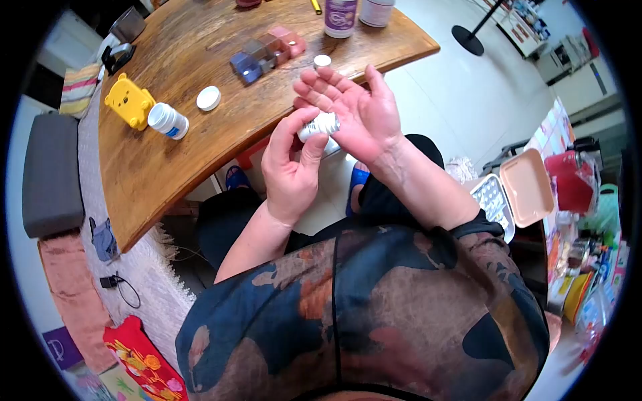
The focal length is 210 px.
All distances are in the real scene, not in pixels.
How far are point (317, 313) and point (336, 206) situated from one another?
709 millimetres

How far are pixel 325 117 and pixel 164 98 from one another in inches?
12.59

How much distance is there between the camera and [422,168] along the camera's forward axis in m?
0.24

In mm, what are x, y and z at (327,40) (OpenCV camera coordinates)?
(10, -264, 279)

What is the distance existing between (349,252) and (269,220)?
11.2 centimetres

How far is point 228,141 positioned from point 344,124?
162 millimetres

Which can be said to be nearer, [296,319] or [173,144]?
[296,319]

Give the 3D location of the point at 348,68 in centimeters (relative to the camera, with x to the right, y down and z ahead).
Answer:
(4.2, -19.6, 27.3)

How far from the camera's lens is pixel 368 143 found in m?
0.23

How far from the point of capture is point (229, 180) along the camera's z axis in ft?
2.75

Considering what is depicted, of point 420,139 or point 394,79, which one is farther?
point 394,79

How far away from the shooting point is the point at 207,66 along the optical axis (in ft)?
0.91

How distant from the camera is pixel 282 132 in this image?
20.3cm

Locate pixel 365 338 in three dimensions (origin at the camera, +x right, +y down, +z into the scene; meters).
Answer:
(0.045, 0.145, 0.168)

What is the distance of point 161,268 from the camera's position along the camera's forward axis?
521 mm

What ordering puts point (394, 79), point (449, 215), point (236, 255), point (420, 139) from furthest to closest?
point (394, 79), point (420, 139), point (236, 255), point (449, 215)

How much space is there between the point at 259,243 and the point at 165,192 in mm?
176

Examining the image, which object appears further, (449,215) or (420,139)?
(420,139)

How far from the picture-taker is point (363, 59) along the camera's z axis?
27.5cm

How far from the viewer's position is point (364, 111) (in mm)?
233

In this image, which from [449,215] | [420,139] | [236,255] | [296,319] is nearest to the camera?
[296,319]

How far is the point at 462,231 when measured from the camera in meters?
0.25

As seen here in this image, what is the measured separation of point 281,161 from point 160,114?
19.2cm
